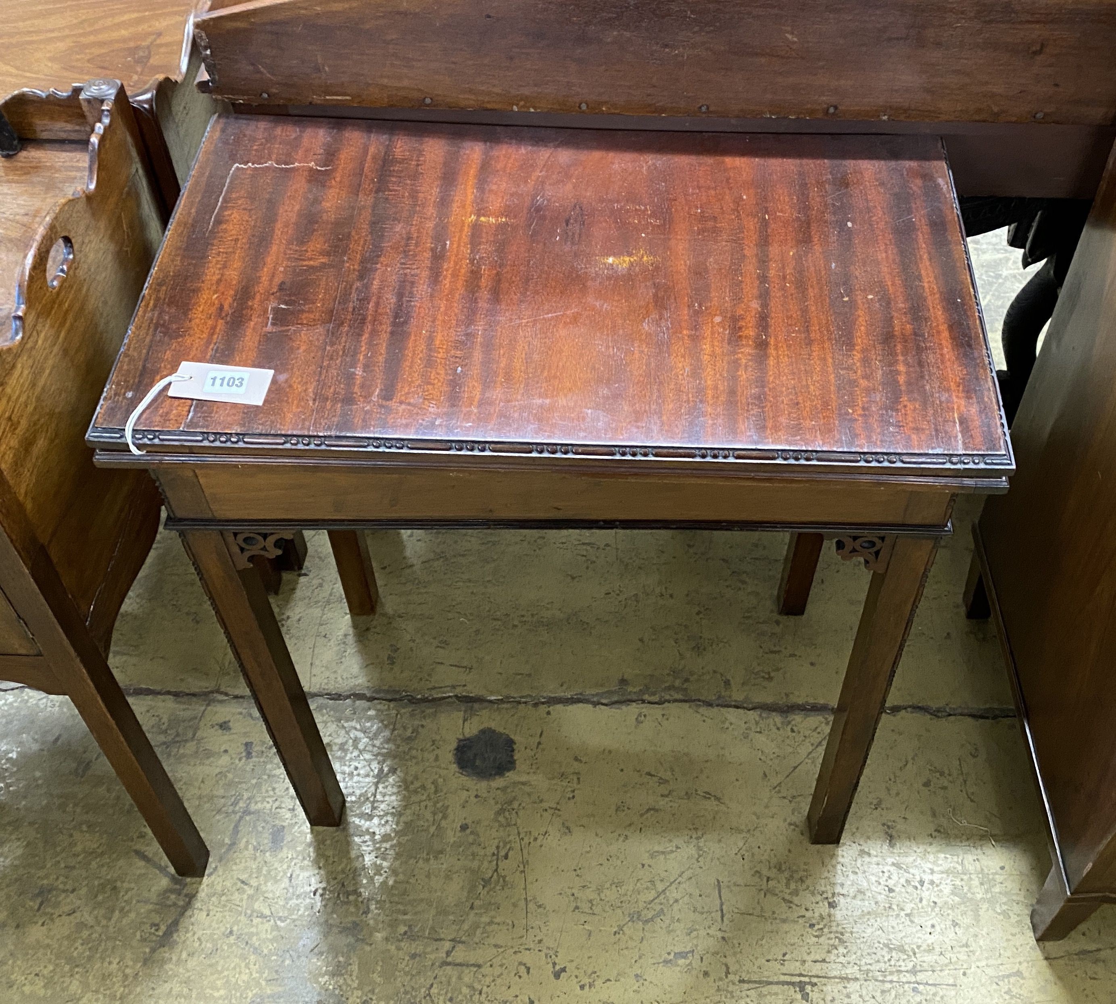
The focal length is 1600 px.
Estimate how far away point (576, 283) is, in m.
1.31
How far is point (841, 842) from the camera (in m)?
1.66
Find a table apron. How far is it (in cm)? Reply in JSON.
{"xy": [538, 498], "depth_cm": 126.1}
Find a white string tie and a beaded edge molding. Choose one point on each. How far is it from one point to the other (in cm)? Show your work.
White string tie: pixel (144, 405), depth ≈ 121.8 cm
Beaded edge molding: pixel (550, 449), depth ≈ 120.1 cm
Difference in the image plane ≈ 31.1 cm
Depth difference = 121.8 − 120.1 = 1.7 cm
Straight-line distance = √(difference in the image plane² + depth difference²) = √(31.1² + 1.7²) = 31.1 cm
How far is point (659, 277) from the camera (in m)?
1.31
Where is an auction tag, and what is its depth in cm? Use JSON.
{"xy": [221, 383], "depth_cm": 123.3}
